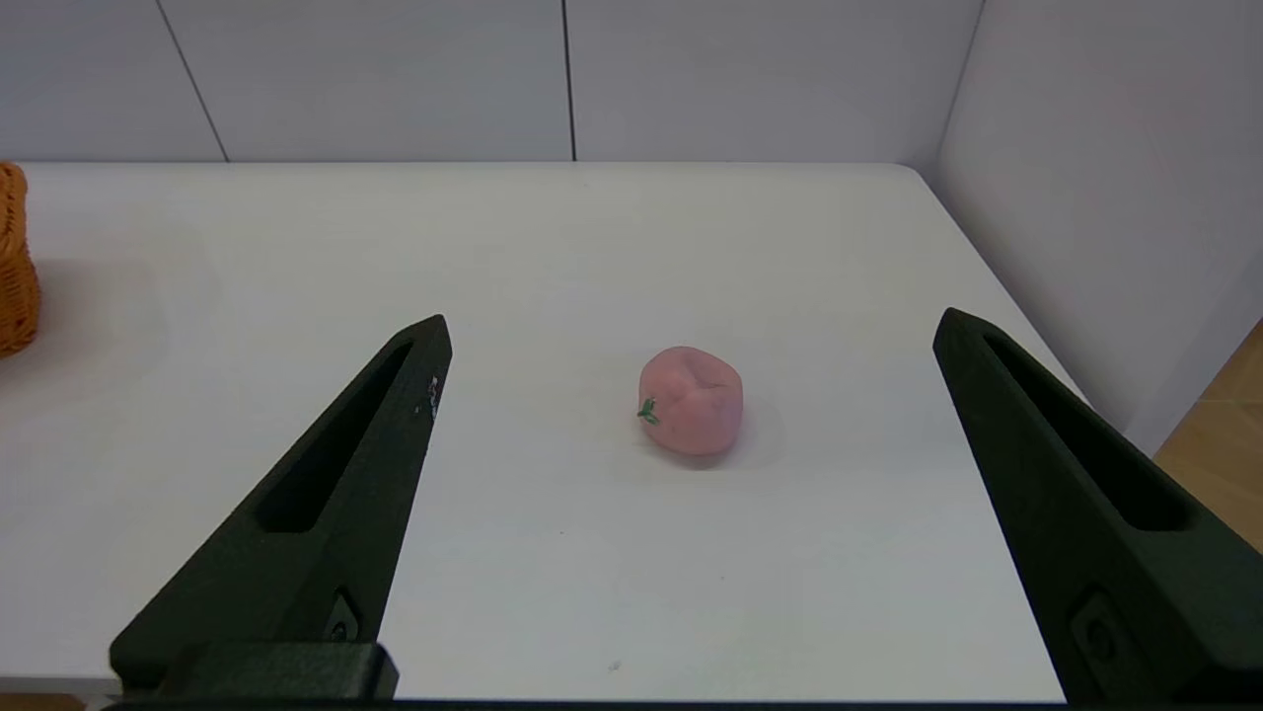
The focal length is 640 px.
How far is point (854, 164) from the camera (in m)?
0.647
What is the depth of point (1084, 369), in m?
0.422
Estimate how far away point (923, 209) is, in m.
0.564
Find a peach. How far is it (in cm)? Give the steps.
Location: (691, 400)
Opposite edges: (684, 456), (697, 348)
Apparent size = √((697 − 684)² + (456 − 348)²) = 109 px
True size ≈ 5.7 cm
Distance from the camera = focal length × true size / apparent size = 640 × 5.7 / 109 = 33.5 cm
